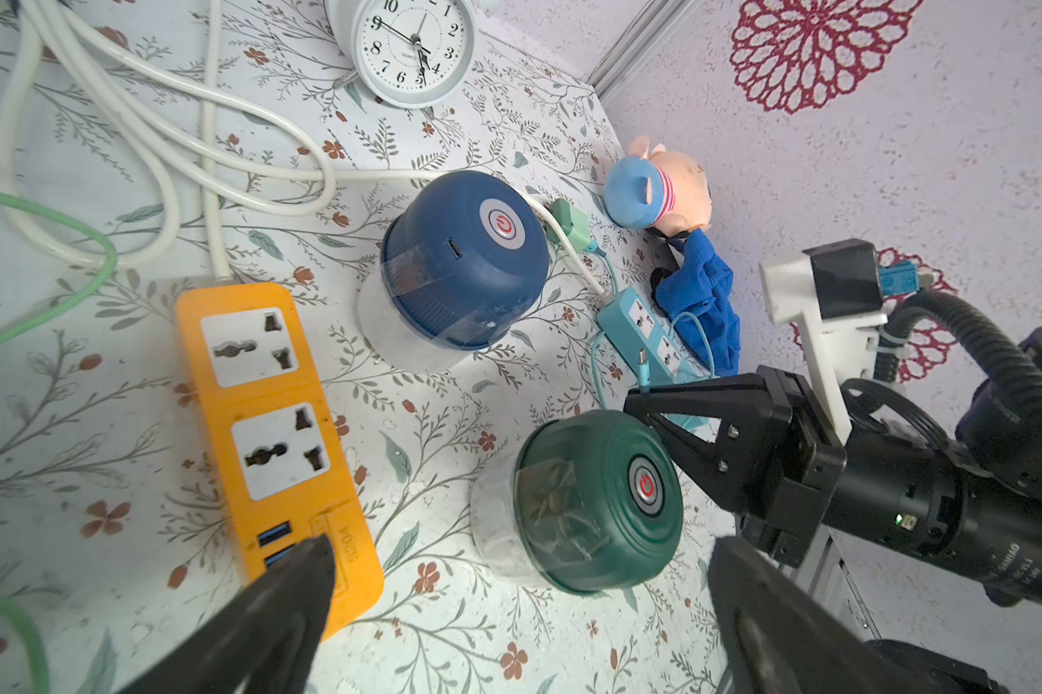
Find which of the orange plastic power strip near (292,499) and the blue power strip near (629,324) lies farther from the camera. blue power strip
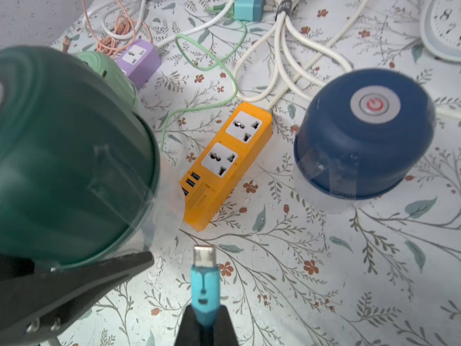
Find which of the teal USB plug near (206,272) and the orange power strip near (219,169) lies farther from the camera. orange power strip
